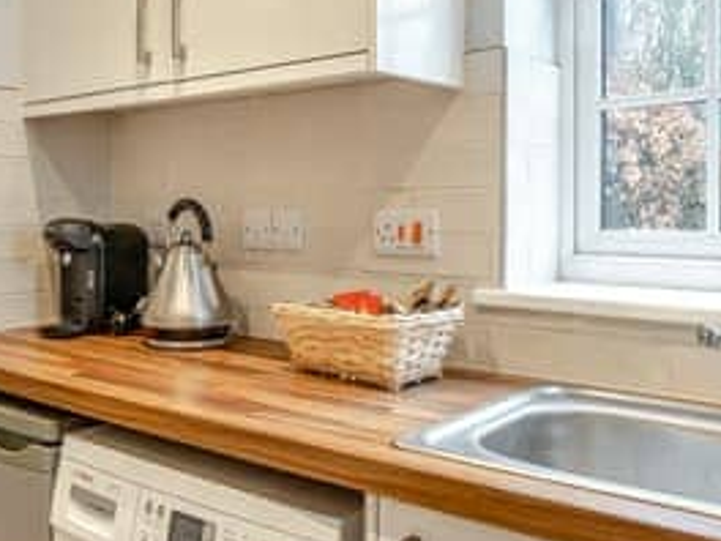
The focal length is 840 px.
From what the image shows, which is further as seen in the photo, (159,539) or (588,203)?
(588,203)

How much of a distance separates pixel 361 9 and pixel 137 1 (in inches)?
23.0

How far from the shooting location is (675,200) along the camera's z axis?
1.66 m

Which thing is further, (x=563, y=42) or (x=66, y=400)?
(x=563, y=42)

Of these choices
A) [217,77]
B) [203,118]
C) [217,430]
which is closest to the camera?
[217,430]

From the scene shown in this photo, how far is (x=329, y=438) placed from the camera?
1.11 meters

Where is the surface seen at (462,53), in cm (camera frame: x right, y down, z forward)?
(18, -41, 160)

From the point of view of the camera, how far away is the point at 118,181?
2192 mm

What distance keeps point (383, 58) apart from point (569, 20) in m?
0.53

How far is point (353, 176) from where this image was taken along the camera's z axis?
1779mm

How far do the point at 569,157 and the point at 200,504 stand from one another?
1.02 metres

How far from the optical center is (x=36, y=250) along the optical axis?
2.01 metres

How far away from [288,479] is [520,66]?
0.88 m

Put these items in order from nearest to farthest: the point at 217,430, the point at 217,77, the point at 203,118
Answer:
the point at 217,430
the point at 217,77
the point at 203,118

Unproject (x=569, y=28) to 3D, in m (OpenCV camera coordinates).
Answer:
(0.41, -0.48, 1.72)

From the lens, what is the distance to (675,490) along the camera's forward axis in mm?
1360

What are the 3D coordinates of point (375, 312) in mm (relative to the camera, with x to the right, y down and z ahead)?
(19, 71, 1477)

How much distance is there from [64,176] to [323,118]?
28.7 inches

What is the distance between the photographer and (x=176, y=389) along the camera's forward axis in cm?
136

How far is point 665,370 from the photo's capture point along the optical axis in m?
1.44

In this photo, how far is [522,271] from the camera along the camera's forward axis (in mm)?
1629

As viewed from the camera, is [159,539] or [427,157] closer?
[159,539]

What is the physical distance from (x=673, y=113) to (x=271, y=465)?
40.8 inches
